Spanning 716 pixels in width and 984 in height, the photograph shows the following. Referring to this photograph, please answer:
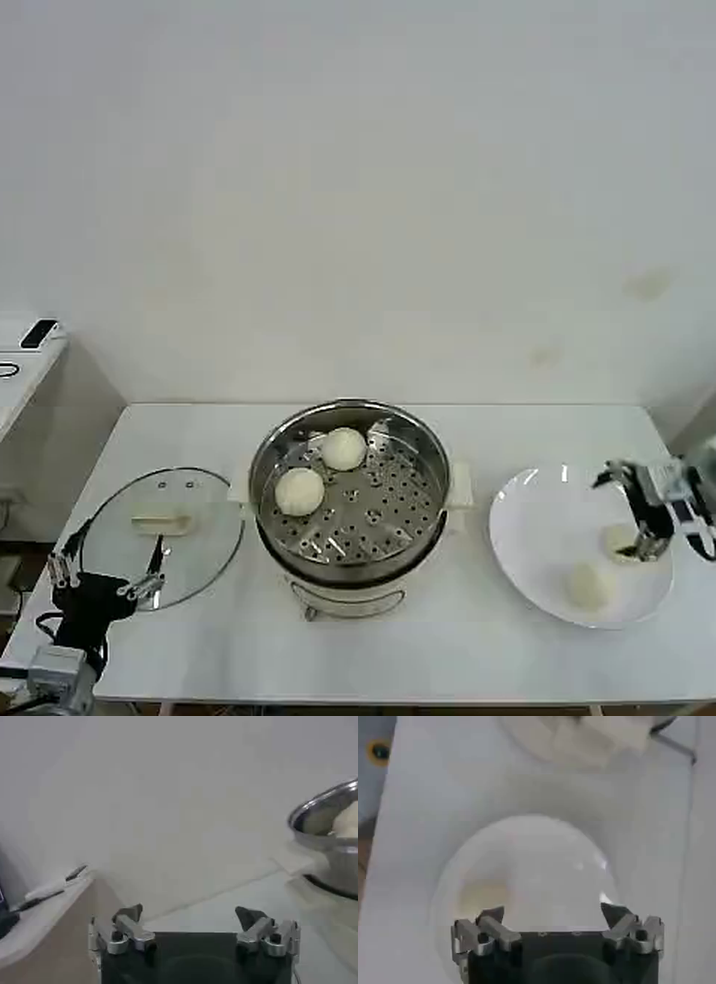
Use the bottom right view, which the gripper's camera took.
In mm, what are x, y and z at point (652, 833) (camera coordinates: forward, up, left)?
(500, 36, -247)

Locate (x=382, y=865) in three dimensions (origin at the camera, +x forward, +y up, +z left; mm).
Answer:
(333, -22, 214)

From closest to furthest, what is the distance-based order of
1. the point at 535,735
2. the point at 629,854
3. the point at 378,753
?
the point at 535,735
the point at 629,854
the point at 378,753

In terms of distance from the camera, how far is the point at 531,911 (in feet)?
1.311

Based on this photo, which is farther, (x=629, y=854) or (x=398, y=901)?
(x=629, y=854)

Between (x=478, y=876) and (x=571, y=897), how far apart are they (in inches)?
6.60

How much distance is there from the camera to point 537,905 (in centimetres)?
40.4

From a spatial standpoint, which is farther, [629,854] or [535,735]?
[629,854]

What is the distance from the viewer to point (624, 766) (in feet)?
1.588

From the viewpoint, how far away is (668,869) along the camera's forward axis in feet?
1.670

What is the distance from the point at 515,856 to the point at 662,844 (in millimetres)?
327

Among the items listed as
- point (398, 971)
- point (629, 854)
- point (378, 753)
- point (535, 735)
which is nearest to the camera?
point (398, 971)

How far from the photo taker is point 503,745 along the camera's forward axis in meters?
0.402

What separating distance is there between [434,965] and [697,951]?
538 mm

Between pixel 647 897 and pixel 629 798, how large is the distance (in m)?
0.209

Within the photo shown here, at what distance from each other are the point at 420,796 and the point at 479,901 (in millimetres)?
181

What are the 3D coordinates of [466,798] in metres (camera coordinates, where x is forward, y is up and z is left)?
(0.377, 0.082, 0.111)

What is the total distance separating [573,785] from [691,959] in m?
0.458

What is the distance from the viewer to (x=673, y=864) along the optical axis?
1.689 ft

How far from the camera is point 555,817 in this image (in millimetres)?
426

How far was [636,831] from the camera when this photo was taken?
1.591ft

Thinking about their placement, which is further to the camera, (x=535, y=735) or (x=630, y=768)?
(x=630, y=768)

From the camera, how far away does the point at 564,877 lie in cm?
42.1
